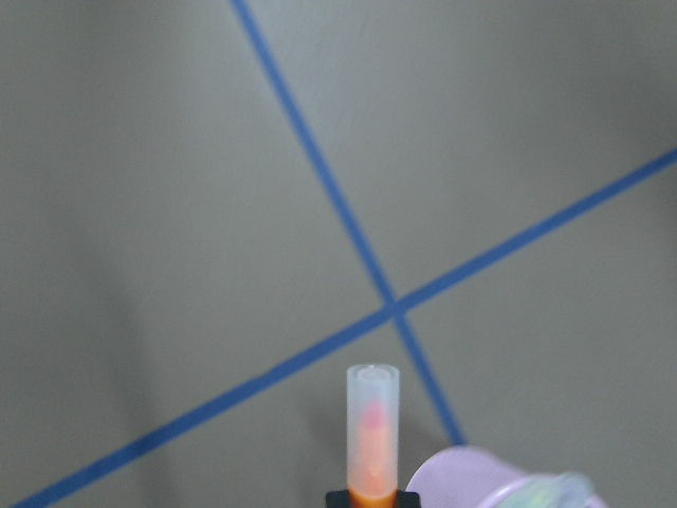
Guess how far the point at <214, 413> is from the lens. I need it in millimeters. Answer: around 306 millimeters
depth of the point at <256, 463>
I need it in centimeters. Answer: around 30.5 centimeters
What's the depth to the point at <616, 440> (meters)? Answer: around 0.345 meters
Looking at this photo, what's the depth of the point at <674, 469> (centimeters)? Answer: around 34.8 centimeters
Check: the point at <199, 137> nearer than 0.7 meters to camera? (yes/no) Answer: yes
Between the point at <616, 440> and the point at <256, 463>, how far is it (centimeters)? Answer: around 25.0 centimeters
